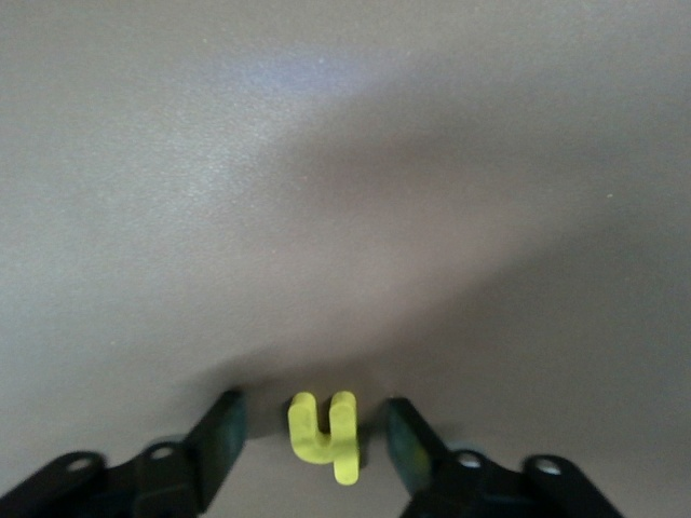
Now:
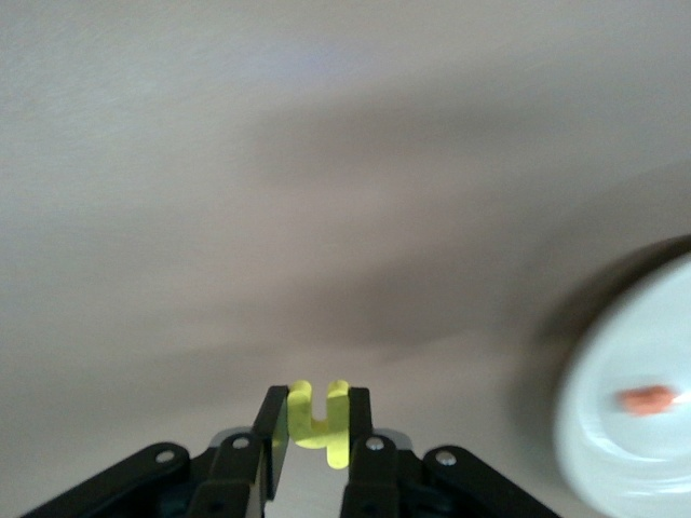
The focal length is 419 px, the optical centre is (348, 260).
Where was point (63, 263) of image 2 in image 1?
[213, 294]
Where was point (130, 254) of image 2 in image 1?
[305, 263]
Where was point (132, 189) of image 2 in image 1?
[302, 160]
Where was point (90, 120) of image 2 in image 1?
[236, 65]
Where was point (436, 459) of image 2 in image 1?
on the gripper
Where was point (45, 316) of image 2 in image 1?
[196, 377]
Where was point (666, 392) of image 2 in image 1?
out of view
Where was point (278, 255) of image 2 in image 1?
[533, 225]
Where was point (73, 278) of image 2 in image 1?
[229, 315]
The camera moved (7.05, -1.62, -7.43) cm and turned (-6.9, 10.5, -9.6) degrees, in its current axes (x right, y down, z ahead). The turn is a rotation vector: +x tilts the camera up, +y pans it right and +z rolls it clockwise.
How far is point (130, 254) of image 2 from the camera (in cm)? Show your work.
Same point in image 1: (305, 263)
Lens distortion: small
Corrected for the turn = (305, 263) rotated by (6.9, -10.5, 9.6) degrees = (229, 197)
Shift in x = 229 - 130 = 99 px
Pixels from centre = 229 - 348 = -119 px
Depth = (focal length * move right - pixels from centre * move ahead) / shift = (419 * 7.05 - (-119) * (-7.43)) / 99 = (2953.95 - 884.17) / 99 = 2069.78 / 99 = 20.9 cm
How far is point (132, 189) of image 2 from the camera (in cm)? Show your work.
Same point in image 1: (302, 160)
Lens distortion: small
Corrected for the turn = (302, 160) rotated by (6.9, -10.5, 9.6) degrees = (242, 87)
Shift in x = 242 - 132 = 110 px
Pixels from centre = 242 - 348 = -106 px
Depth = (focal length * move right - pixels from centre * move ahead) / shift = (419 * 7.05 - (-106) * (-7.43)) / 110 = (2953.95 - 787.58) / 110 = 2166.37 / 110 = 19.7 cm
